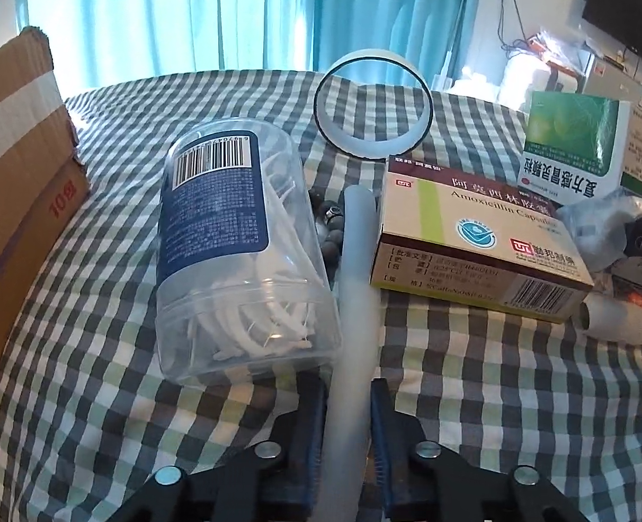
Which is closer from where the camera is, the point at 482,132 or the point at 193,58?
the point at 482,132

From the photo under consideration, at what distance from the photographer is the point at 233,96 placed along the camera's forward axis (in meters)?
0.285

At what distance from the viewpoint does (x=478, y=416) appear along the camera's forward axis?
4.22 inches

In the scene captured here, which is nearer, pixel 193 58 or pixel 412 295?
pixel 412 295

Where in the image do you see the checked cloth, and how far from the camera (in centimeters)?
(516,420), 10.4 centimeters

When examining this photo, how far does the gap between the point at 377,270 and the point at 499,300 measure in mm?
57

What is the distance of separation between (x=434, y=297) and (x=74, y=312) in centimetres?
17.9

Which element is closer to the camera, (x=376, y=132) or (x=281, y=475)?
(x=281, y=475)

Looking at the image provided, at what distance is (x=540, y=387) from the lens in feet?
0.368

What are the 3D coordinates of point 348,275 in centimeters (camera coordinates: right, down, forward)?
(1.2, 0.6, 13.9)

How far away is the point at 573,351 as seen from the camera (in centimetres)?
12.1

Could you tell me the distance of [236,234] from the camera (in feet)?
0.300

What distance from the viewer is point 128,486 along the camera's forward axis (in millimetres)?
85

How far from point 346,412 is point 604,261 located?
0.154m

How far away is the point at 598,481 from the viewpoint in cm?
7.8

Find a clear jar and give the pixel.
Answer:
(240, 261)

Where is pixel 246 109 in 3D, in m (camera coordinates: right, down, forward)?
(-0.069, -0.138, 0.267)

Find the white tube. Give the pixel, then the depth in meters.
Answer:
(351, 324), 0.123 meters

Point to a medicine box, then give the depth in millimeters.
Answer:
[478,245], 117 millimeters

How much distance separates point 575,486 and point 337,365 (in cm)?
12.1

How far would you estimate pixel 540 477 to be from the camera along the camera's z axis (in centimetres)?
5.1
